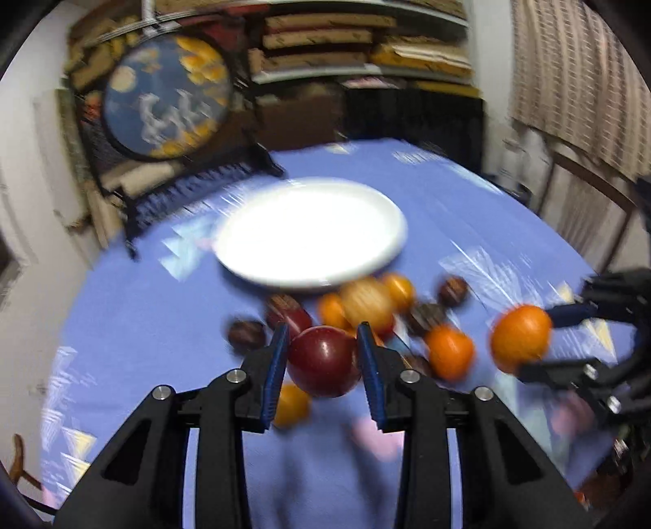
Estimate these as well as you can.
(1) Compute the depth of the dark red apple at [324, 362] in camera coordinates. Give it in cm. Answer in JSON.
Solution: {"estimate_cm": 11}
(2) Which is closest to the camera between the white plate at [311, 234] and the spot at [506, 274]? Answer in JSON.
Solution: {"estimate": "spot at [506, 274]"}
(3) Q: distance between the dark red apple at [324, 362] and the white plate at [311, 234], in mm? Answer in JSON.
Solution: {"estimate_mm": 264}
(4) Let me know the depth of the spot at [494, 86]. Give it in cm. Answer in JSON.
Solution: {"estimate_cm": 96}
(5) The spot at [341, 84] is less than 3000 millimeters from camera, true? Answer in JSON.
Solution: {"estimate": true}
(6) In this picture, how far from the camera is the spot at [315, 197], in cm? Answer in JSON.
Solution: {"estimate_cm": 42}
